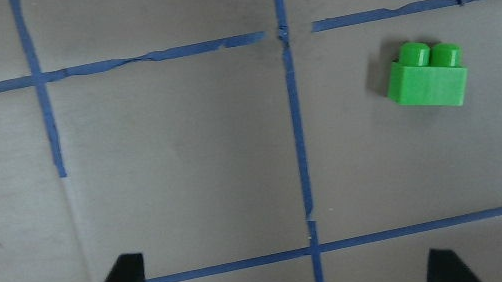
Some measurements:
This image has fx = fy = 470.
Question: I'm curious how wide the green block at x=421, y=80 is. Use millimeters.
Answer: around 67 millimeters

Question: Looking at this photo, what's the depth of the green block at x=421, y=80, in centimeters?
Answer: around 43.2 centimeters

